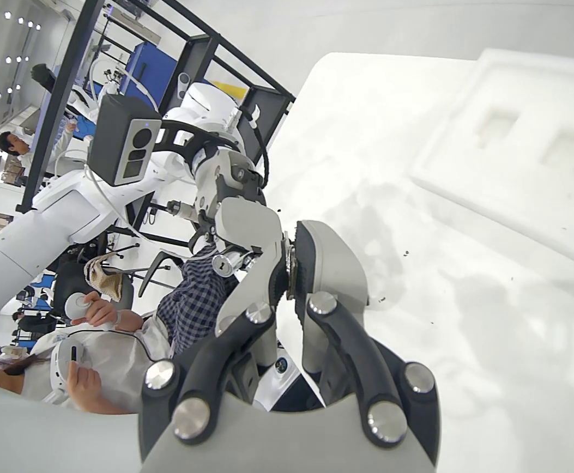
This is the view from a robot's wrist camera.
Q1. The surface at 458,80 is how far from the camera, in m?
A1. 0.382 m.

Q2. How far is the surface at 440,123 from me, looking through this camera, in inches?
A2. 14.3 in.

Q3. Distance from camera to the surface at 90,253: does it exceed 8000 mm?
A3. No.

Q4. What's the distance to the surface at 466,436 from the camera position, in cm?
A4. 28.8 cm.

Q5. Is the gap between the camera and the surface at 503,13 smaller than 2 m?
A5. Yes.

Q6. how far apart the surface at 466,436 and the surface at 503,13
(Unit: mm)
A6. 1387 mm.

